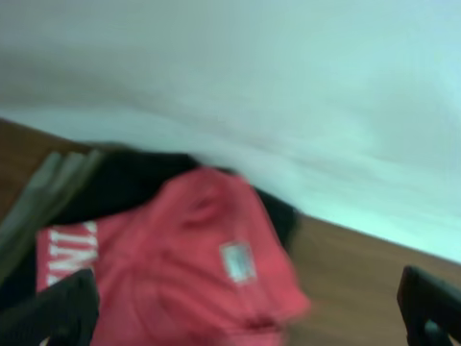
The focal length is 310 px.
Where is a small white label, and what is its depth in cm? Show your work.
Pixel: (238, 259)
Endpoints: (233, 242), (244, 283)
Size in the image = √((244 − 233)² + (283 − 242)²) = 42 px
Real size ≈ 4.2 cm
Depth = focal length × real size / size in the image = 310 × 4.2 / 42 = 31.0 cm
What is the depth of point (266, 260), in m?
0.339
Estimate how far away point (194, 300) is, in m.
0.299
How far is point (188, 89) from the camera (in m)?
0.303
